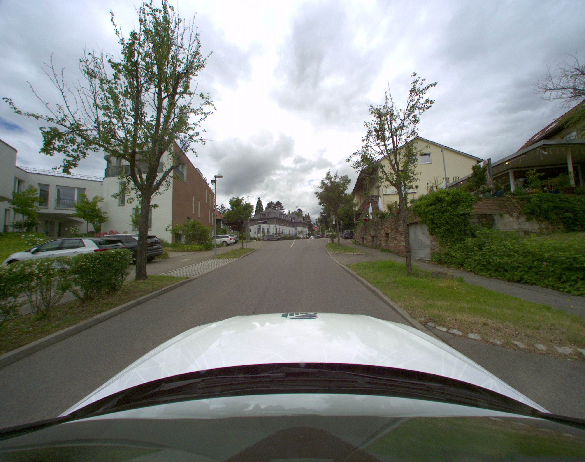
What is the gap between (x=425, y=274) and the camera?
19.9ft

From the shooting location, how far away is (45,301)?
4.09 meters

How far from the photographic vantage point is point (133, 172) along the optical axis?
6.34m

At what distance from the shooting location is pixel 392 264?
769 cm

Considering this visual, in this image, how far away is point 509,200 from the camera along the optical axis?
9751mm

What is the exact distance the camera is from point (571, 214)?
9.42 m

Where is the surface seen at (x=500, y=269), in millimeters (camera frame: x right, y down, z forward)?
(6198, 1200, 6645)

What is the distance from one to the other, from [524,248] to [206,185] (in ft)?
131

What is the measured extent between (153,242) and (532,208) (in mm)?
18454

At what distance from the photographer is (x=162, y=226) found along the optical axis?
2203cm

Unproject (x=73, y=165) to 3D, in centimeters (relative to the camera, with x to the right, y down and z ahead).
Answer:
(-614, -175, 601)

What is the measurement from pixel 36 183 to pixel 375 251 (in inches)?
1350

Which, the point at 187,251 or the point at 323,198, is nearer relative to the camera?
the point at 323,198

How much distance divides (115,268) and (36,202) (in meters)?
21.1

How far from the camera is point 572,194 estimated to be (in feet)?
32.0

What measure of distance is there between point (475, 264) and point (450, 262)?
5.18 ft

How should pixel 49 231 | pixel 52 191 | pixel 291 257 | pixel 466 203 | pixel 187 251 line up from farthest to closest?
1. pixel 49 231
2. pixel 52 191
3. pixel 187 251
4. pixel 291 257
5. pixel 466 203

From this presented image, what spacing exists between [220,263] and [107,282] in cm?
646

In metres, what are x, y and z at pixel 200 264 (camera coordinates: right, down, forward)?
(-5.08, 1.83, 11.62)

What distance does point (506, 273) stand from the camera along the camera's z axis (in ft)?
20.2

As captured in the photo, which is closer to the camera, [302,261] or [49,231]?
[302,261]

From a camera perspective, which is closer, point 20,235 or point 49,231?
point 20,235

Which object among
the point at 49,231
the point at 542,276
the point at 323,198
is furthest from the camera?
the point at 49,231
